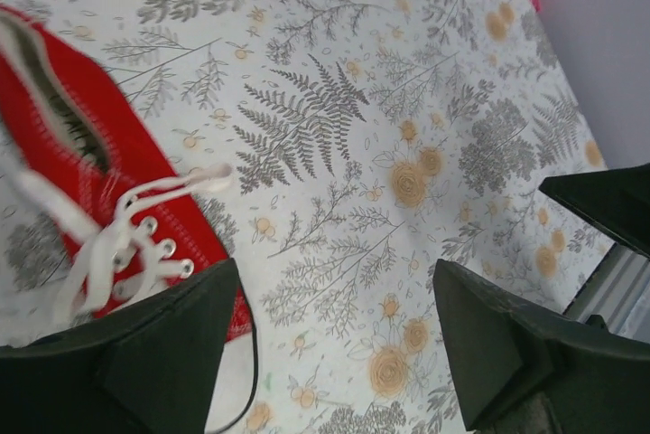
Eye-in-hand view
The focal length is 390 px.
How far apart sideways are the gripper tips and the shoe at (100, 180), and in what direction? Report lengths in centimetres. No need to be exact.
left 12
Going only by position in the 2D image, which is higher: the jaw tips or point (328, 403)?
the jaw tips
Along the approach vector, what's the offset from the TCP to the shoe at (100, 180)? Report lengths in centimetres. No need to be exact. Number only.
6
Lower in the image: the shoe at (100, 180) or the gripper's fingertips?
the gripper's fingertips
